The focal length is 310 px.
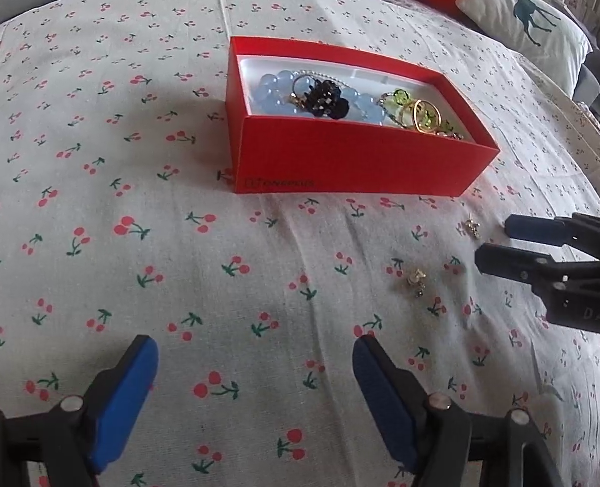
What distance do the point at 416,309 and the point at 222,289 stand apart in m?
0.102

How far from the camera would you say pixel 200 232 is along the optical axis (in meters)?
0.147

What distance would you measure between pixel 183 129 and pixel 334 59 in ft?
0.389

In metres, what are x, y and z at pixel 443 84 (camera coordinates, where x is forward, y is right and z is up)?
(0.221, 0.125, 0.133)

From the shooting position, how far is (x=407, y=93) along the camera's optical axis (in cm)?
19.3

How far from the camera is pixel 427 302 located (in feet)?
0.532

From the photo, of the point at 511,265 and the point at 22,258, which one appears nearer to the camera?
the point at 22,258

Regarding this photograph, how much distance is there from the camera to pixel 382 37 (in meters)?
0.347

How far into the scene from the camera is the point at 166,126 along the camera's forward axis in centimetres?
18.3

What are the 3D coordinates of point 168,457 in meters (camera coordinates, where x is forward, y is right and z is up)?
(0.094, -0.049, -0.085)

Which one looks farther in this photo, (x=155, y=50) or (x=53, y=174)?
(x=155, y=50)

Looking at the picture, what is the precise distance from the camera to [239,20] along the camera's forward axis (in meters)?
0.285

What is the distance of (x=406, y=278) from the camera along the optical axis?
0.168 metres

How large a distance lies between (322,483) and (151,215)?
0.488 ft

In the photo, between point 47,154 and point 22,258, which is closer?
point 22,258

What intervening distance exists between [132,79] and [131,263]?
0.561ft

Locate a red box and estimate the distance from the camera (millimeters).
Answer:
(347,163), 170 millimeters

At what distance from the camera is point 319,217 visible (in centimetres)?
17.4
